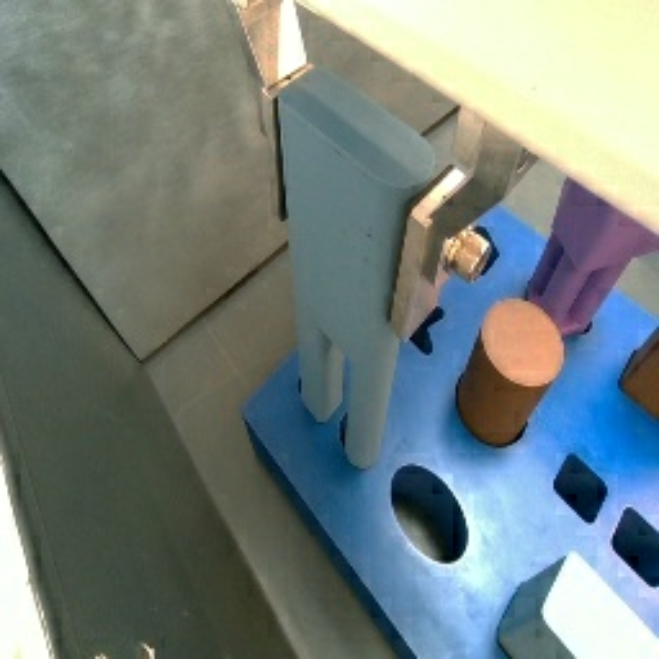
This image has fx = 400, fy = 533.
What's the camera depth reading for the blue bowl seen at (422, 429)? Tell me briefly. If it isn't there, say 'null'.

null

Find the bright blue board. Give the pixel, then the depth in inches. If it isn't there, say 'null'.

(356, 521), 8.5 inches

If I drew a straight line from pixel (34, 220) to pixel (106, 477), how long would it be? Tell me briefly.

Going straight from pixel (34, 220) to pixel (106, 477) covers 7.4 inches.

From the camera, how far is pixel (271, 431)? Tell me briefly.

The photo places pixel (271, 431) at a depth of 9.5 inches.

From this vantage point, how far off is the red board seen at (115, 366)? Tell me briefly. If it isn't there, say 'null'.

null

